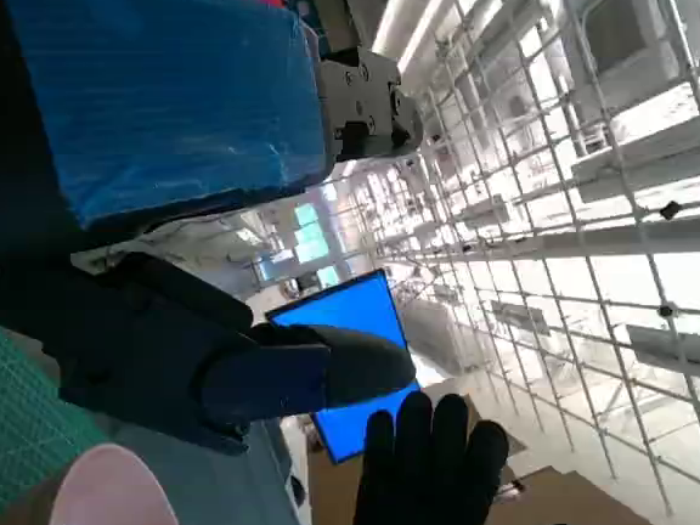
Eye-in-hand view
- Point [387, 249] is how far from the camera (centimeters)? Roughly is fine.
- 600 cm
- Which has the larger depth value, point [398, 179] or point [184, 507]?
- point [398, 179]
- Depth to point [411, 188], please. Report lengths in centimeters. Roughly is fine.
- 601 cm
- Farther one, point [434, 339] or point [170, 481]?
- point [434, 339]
